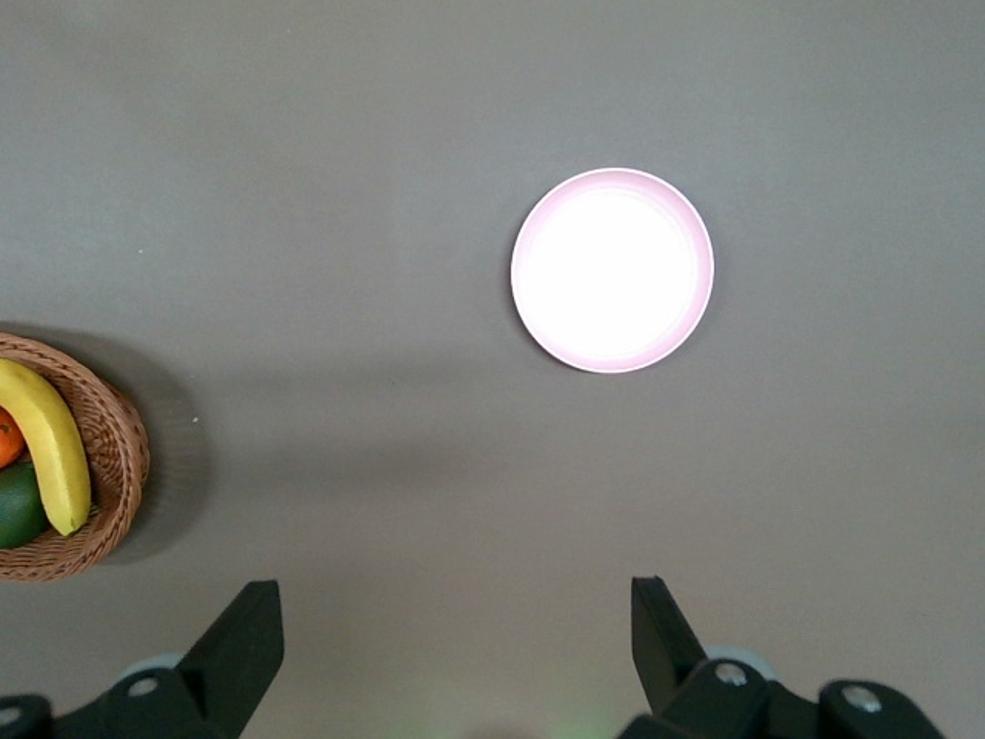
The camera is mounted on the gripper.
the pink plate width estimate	199 mm.
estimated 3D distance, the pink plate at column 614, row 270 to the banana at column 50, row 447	577 mm.
